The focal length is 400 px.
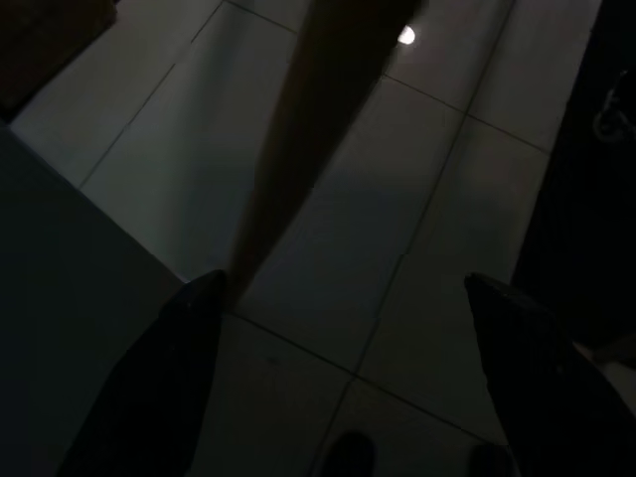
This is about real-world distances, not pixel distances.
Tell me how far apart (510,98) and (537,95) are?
0.064m

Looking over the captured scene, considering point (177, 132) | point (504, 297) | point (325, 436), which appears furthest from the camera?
point (177, 132)

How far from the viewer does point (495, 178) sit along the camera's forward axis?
2.698 ft

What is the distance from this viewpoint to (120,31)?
85.8cm

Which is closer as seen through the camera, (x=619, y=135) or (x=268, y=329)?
(x=268, y=329)

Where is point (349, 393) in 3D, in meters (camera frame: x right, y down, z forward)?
(0.051, 0.256, 0.659)

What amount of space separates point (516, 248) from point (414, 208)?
0.214 m

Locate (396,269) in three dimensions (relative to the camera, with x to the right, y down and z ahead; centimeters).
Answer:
(14.4, 5.7, 73.9)

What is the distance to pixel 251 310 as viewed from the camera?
68.8 centimetres

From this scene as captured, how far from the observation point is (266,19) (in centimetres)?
88.8

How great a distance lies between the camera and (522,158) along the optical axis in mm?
838

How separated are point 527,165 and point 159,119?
770mm

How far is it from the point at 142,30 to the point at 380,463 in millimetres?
976

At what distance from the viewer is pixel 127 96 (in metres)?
0.820

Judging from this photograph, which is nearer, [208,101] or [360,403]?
[360,403]

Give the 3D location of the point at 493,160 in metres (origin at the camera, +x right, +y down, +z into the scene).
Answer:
(0.368, -0.166, 0.833)

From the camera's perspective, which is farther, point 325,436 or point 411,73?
point 411,73

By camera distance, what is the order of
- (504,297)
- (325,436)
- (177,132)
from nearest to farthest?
1. (504,297)
2. (325,436)
3. (177,132)

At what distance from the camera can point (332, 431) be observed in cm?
63.9

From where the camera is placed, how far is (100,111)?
0.811 m

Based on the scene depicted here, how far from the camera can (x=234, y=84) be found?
2.738 feet

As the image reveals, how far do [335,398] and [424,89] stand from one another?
664mm

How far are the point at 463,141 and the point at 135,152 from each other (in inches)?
26.58
